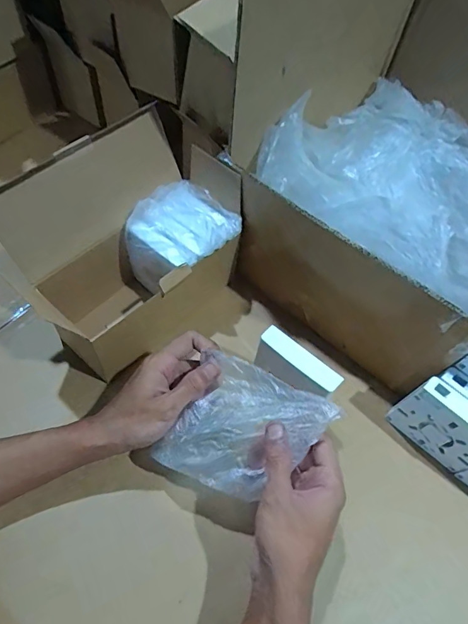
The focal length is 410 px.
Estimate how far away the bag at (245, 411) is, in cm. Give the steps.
Edges: (207, 356), (339, 418)
Actual size ≈ 12.8 cm
Apparent size = √((339 − 207)² + (418 − 356)²) = 146 px
Depth = focal length × actual size / apparent size = 410 × 12.8 / 146 = 35.9 cm
